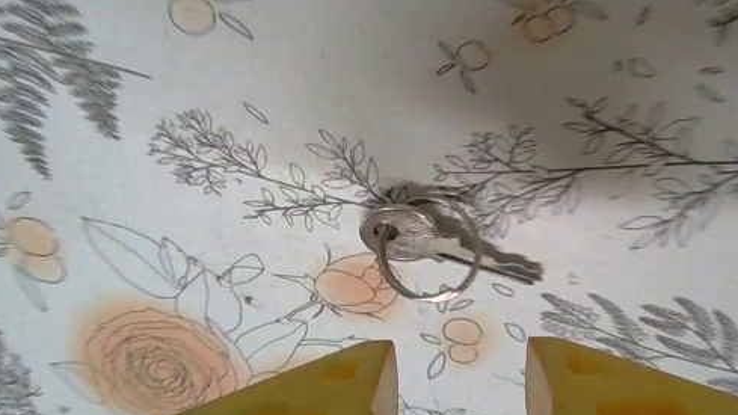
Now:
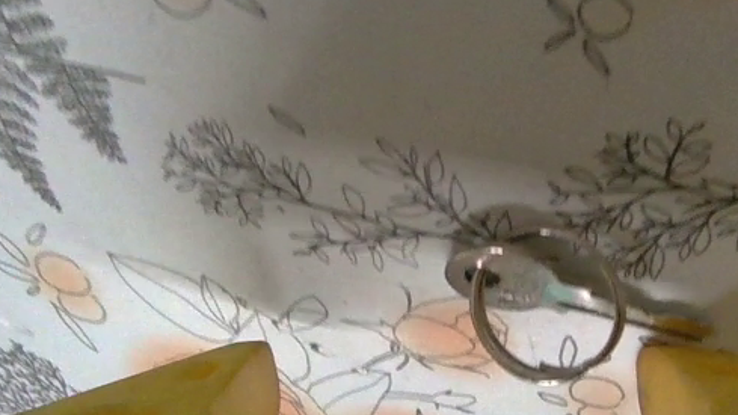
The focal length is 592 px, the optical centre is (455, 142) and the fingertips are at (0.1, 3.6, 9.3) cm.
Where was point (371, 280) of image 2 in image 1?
[302, 239]
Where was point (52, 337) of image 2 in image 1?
[3, 298]
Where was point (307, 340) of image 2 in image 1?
[242, 293]
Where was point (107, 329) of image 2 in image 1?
[62, 289]
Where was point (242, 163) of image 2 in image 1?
[215, 144]
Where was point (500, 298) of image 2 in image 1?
[397, 249]
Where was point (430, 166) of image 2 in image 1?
[355, 151]
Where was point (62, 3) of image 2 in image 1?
[97, 17]
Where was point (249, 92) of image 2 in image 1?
[230, 91]
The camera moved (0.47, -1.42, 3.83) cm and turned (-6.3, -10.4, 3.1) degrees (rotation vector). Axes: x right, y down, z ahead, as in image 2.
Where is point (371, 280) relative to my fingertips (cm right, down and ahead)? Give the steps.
In image 1: (302, 239)
Lens distortion: small
With the camera's turn undone = (302, 239) rotated by (6.3, 10.4, -3.1) degrees = (417, 176)
Shift in y = 176 - 280 = -104 px
Pixels from centre = 176 - 142 = 34 px
Depth = (focal length * move down - pixels from centre * move ahead) / shift = (592 * (-1.42) - 34 * 3.83) / (-104) = (-840.64 - 130.22) / (-104) = -970.86 / (-104) = 9.3 cm
Right of the camera = (x - centre x) * depth / focal length = (371 - 455) * 9.3 / 592 = -1.3 cm
Down from the camera = (y - centre y) * depth / focal length = (280 - 142) * 9.3 / 592 = 2.2 cm
From the fingertips = (right, down, depth) - fingertips = (-1.3, 2.2, 9.3) - (0.1, 3.6, 9.3) = (-1.4, -1.4, 0.0) cm
Between the fingers? maybe
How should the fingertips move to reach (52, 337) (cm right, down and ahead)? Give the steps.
In image 1: (3, 298)
Lens distortion: small
With the camera's turn undone = (3, 298) rotated by (6.3, 10.4, -3.1) degrees = (167, 236)
Shift in x = 167 - 52 = 115 px
Pixels from centre = 167 - 455 = -288 px
Depth = (focal length * move right - pixels from centre * move ahead) / shift = (592 * 0.47 - (-288) * 3.83) / 115 = (278.24 - (-1103.04)) / 115 = 1381.28 / 115 = 12.0 cm
Right of the camera = (x - centre x) * depth / focal length = (52 - 455) * 12.0 / 592 = -8.2 cm
Down from the camera = (y - centre y) * depth / focal length = (337 - 142) * 12.0 / 592 = 4.0 cm
From the fingertips = (right, down, depth) - fingertips = (-8.2, 4.0, 12.0) - (0.1, 3.6, 9.3) = (-8.3, 0.4, 2.7) cm
Between the fingers? no
